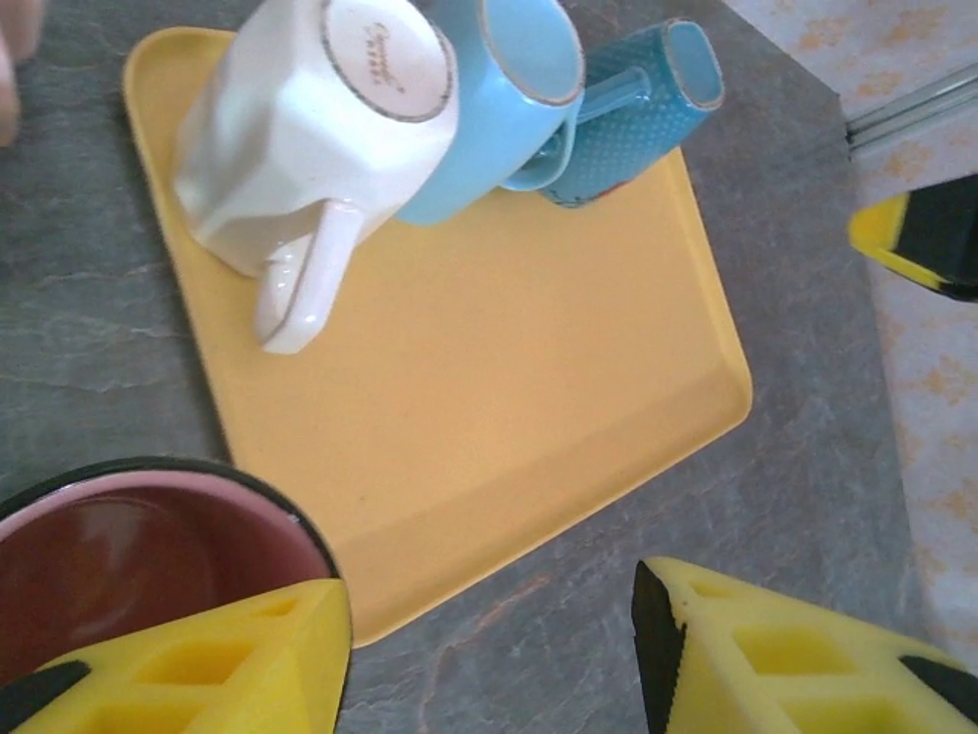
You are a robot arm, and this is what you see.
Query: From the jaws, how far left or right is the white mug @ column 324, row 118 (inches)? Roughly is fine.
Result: For the white mug @ column 324, row 118: 2 inches left.
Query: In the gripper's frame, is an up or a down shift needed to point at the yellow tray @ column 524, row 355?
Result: It's down in the gripper's frame.
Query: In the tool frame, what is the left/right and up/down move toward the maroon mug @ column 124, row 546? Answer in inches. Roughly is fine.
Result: Move 5 inches left and 3 inches down.
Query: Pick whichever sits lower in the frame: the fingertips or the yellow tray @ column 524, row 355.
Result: The fingertips are lower in the frame.
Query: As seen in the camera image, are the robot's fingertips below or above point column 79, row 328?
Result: The robot's fingertips appear below point column 79, row 328 in the camera image.
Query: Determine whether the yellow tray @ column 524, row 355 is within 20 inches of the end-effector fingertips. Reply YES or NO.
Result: YES.
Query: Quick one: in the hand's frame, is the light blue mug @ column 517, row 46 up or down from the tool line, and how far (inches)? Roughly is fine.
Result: It's 3 inches up.
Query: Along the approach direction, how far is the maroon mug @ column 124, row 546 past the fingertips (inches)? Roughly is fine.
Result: About 4 inches along the axis.
